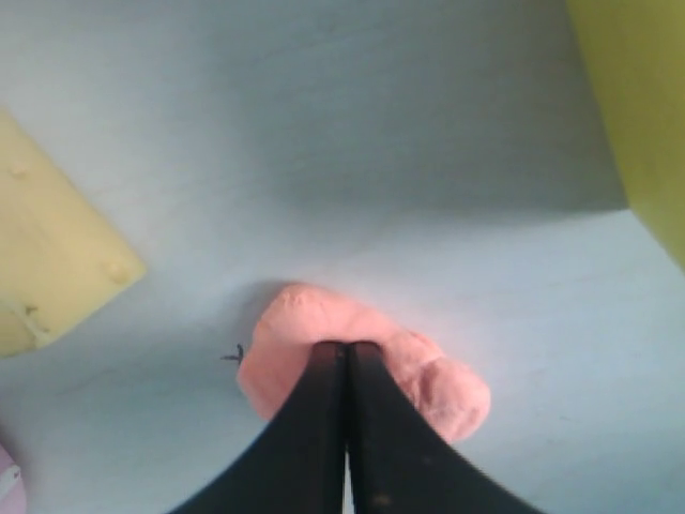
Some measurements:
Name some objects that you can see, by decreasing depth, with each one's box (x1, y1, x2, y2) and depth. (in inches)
- pink plush toy: [238, 284, 490, 442]; 4.5 in
- yellow sponge: [0, 109, 146, 357]; 4.1 in

